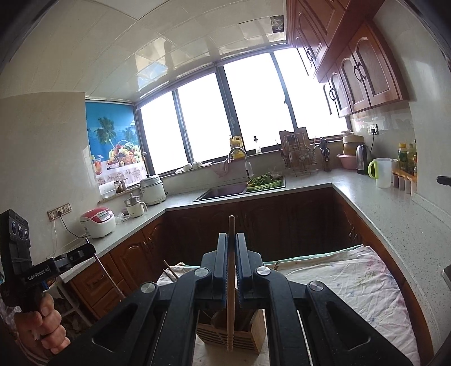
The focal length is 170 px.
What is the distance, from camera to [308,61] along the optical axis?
3.712ft

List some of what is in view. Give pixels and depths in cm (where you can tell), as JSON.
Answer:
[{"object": "countertop sink", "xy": [222, 191]}, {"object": "flowered tablecloth", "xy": [352, 284], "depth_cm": 33.9}, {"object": "bright windows", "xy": [254, 112]}, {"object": "wooden utensil holder", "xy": [254, 338], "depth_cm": 22.5}, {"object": "wooden chopstick", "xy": [231, 293]}]

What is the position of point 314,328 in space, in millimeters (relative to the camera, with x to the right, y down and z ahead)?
(34, 54, 47)

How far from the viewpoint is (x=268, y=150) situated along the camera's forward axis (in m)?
1.782

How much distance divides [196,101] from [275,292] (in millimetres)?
2269

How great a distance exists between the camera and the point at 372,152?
3.594 ft

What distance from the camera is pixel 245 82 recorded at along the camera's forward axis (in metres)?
1.718

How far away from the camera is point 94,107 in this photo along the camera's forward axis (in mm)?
1411

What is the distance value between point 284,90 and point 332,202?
1322 millimetres

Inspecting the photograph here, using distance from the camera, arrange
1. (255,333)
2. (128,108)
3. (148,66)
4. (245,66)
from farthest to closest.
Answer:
(128,108) → (245,66) → (148,66) → (255,333)

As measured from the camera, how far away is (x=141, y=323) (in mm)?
45

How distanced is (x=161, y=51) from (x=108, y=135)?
3.837 feet

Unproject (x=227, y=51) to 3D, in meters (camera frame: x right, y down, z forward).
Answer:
(-0.021, -1.625, 1.497)

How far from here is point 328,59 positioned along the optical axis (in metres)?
0.801

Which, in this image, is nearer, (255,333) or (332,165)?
(255,333)

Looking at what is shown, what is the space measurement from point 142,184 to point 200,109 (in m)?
1.139

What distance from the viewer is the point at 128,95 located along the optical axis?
1.851m

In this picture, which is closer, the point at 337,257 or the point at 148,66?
the point at 337,257
